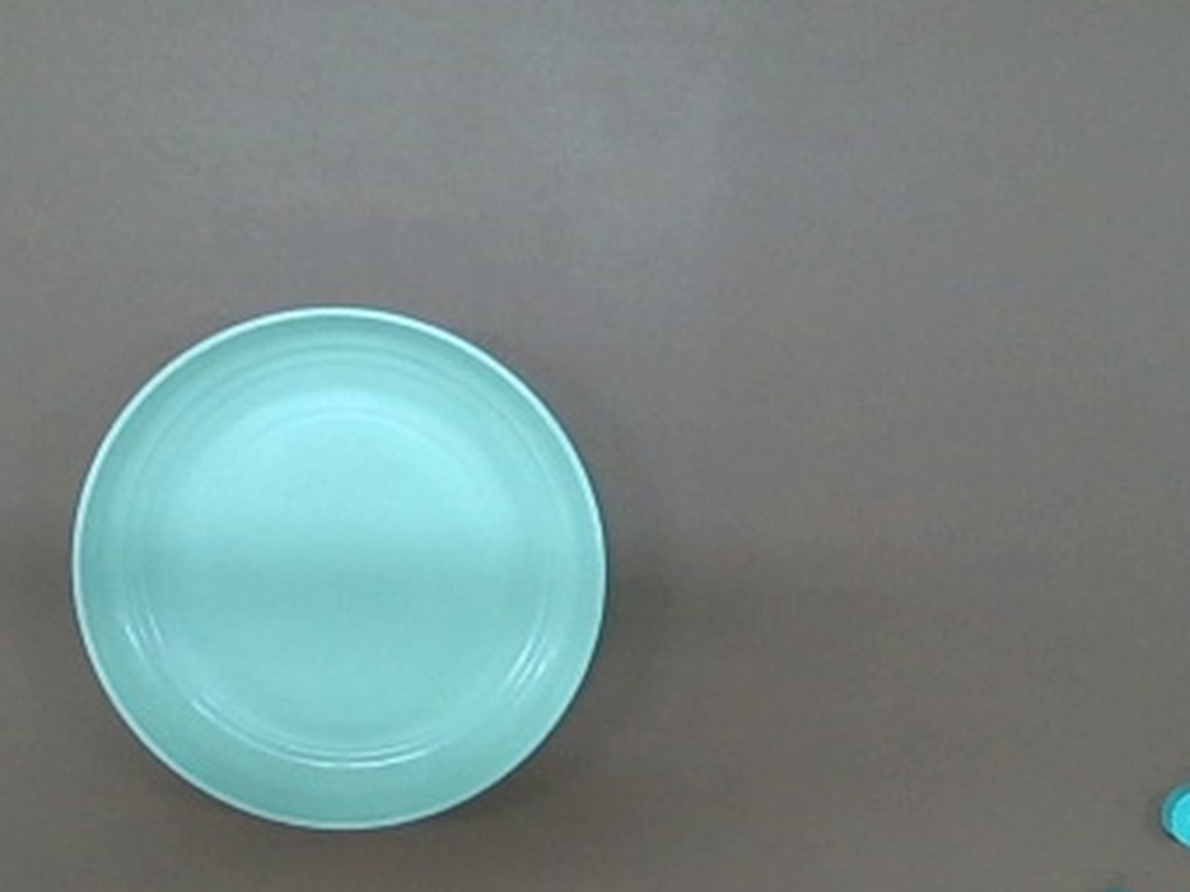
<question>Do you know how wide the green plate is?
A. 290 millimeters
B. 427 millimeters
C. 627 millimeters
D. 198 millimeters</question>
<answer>D</answer>
